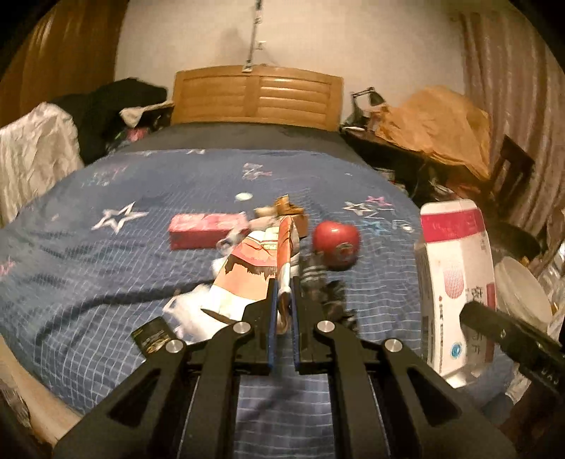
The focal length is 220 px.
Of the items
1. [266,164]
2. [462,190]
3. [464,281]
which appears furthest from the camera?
[462,190]

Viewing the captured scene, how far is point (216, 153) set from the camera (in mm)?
867

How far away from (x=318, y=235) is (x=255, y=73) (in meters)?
1.802

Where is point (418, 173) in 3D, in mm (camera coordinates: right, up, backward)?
(903, 402, -1231)

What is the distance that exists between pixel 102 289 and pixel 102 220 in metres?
0.256

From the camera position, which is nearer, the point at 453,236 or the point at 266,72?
the point at 453,236

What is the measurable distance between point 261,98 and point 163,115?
0.875 metres

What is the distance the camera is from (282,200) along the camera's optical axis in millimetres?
374

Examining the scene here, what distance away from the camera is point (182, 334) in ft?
0.675

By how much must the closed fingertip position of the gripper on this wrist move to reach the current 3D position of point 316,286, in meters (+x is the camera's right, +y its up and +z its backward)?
(0.038, -0.029, -0.122)

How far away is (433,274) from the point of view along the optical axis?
4.28 inches

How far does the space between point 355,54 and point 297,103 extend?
2.479 feet

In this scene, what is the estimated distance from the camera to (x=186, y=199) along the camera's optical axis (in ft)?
1.604

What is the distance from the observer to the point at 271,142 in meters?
1.124

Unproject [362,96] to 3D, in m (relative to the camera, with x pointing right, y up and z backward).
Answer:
(0.680, 1.200, -1.542)

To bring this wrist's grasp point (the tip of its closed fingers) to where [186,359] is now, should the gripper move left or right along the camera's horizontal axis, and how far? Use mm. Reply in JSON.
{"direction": "left", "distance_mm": 35}

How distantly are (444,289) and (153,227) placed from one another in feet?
1.466

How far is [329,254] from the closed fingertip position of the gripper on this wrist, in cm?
20.2

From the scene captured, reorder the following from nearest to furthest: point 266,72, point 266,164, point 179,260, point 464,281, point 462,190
point 464,281 → point 179,260 → point 266,164 → point 462,190 → point 266,72

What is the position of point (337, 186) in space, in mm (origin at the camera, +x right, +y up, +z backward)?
(157, 139, -627)

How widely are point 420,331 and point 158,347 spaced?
0.311 metres

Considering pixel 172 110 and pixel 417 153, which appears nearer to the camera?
pixel 417 153

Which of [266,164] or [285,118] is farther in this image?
[285,118]

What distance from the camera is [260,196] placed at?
0.537 meters

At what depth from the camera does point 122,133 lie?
1181 millimetres

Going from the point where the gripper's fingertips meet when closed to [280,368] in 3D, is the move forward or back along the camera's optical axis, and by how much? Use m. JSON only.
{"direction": "forward", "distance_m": 0.058}

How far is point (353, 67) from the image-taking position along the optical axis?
1438mm
